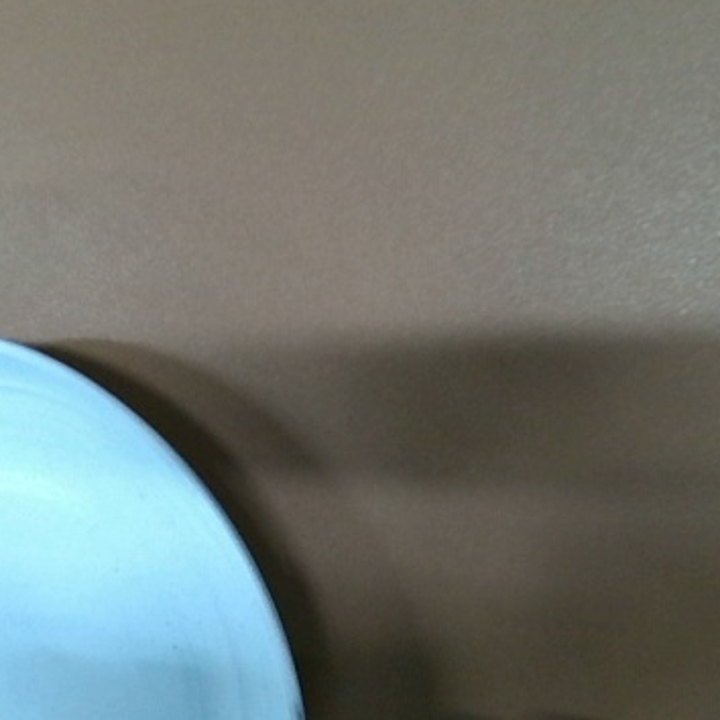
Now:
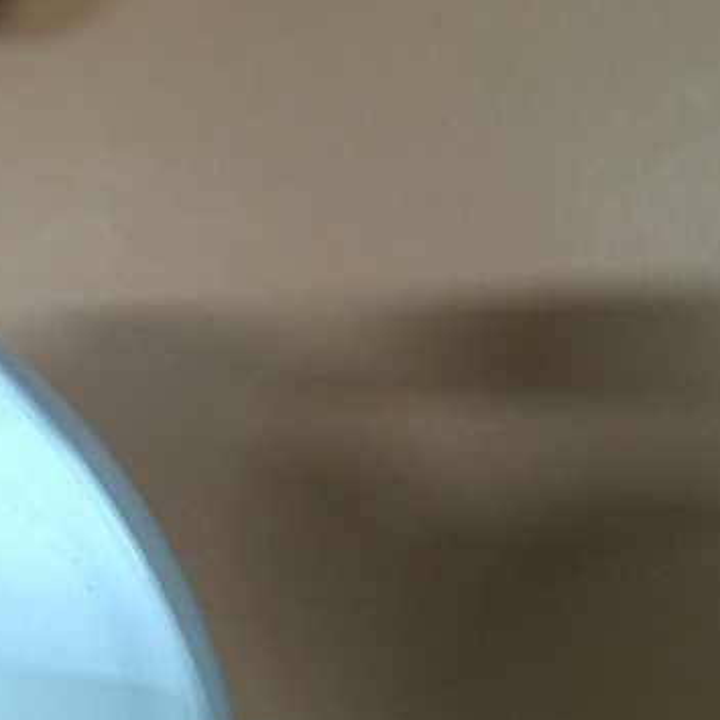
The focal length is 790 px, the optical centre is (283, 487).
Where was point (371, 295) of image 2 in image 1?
[310, 155]
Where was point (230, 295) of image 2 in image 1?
[105, 165]
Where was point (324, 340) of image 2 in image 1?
[238, 229]
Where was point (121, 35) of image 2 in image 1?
out of view
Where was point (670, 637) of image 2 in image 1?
out of view
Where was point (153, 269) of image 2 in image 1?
out of view
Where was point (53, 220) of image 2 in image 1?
out of view
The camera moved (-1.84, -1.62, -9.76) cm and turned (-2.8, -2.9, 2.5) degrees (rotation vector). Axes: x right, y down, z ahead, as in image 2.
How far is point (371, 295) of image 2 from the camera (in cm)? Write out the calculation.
Match in image 1: (310, 155)
Lens distortion: small
With the camera's turn undone = (310, 155) rotated by (2.8, 2.9, -2.5) degrees = (335, 106)
Parallax in y = 106 - 295 = -189 px
Pixels from centre = 106 - 487 = -381 px
Depth = (focal length × move down - pixels from centre × move ahead) / parallax = (790 × (-1.62) - (-381) × (-9.76)) / (-189) = (-1279.8 - 3718.56) / (-189) = -4998.36 / (-189) = 26.4 cm
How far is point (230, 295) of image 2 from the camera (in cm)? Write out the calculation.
Match in image 1: (105, 165)
Lens distortion: small
With the camera's turn undone = (105, 165) rotated by (2.8, 2.9, -2.5) degrees = (128, 130)
Parallax in y = 130 - 295 = -165 px
Pixels from centre = 130 - 487 = -357 px
Depth = (focal length × move down - pixels from centre × move ahead) / parallax = (790 × (-1.62) - (-357) × (-9.76)) / (-165) = (-1279.8 - 3484.32) / (-165) = -4764.12 / (-165) = 28.9 cm
